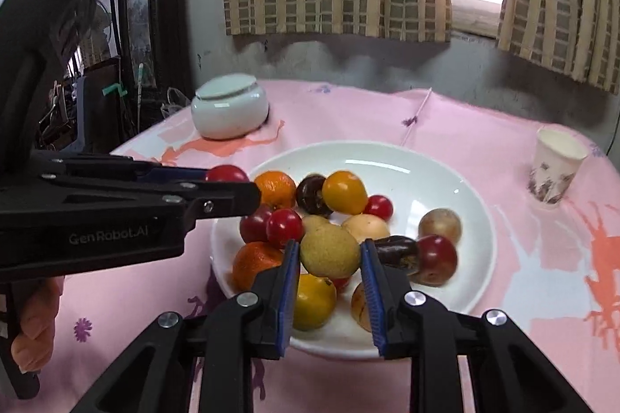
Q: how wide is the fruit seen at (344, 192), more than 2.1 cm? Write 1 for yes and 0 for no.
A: 1
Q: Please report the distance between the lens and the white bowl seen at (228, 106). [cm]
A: That's 39.2 cm.
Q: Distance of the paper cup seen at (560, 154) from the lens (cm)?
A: Looks like 21.5 cm.
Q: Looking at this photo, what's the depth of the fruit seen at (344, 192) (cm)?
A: Its depth is about 23.2 cm.
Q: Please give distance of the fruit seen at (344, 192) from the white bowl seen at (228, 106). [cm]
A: approx 26.5 cm
